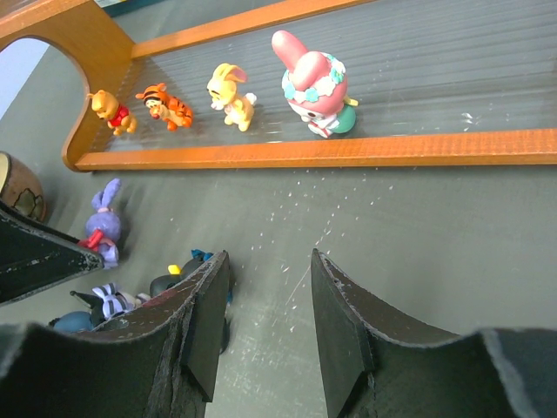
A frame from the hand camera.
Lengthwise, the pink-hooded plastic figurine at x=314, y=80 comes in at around 65 mm.
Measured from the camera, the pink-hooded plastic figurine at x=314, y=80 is 210 mm away.
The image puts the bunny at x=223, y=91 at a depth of 271 mm.
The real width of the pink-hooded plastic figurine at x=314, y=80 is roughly 40 mm.
